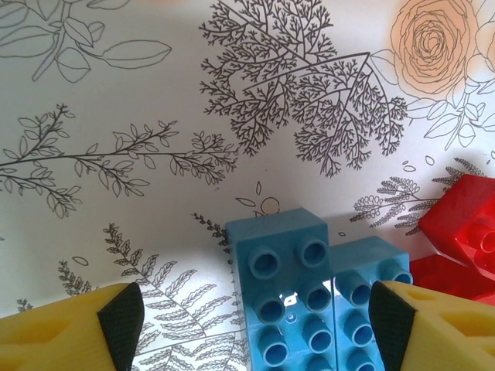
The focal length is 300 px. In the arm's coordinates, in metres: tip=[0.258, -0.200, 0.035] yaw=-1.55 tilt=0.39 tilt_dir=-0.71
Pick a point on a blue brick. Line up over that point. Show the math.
Blue brick: at (281, 251)
Where the gripper would land: (254, 292)
Gap right in the picture: about 0.009 m
Gap up in the picture: about 0.013 m
Picture right, in the arm's axes = (cos(yaw), sin(yaw)) = (cos(-1.55), sin(-1.55)) = (0.021, -1.000)
Picture up, in the arm's axes = (-sin(yaw), cos(yaw)) = (1.000, 0.021)
Move = gap right * picture right + gap up * picture up = 0.009 * (0.021, -1.000) + 0.013 * (1.000, 0.021) = (0.013, -0.009) m
New position = tip + move = (0.258, -0.200) + (0.013, -0.009) = (0.271, -0.209) m
Length of the move = sqrt(0.013^2 + (-0.009)^2) = 0.016 m
Lined up before moving (within 0.02 m)? 0.016 < 0.02, so yes
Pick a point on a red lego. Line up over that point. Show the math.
Red lego: at (458, 224)
Where the gripper would land: (254, 292)
Gap right in the picture: about 0.085 m
Gap up in the picture: about 0.013 m
Picture right, in the arm's axes = (cos(yaw), sin(yaw)) = (cos(-1.55), sin(-1.55)) = (0.021, -1.000)
Picture up, in the arm's axes = (-sin(yaw), cos(yaw)) = (1.000, 0.021)
Move = gap right * picture right + gap up * picture up = 0.085 * (0.021, -1.000) + 0.013 * (1.000, 0.021) = (0.015, -0.085) m
New position = tip + move = (0.258, -0.200) + (0.015, -0.085) = (0.273, -0.285) m
Length of the move = sqrt(0.015^2 + (-0.085)^2) = 0.086 m
Lined up before moving (within 0.02 m)? 0.086 >= 0.02, so no
